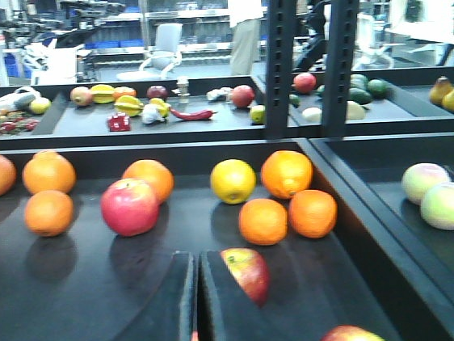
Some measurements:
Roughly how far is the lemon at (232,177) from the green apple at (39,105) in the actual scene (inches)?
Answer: 39.9
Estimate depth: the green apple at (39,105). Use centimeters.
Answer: 147.1
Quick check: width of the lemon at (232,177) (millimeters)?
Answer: 85
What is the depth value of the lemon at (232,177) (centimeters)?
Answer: 72.5
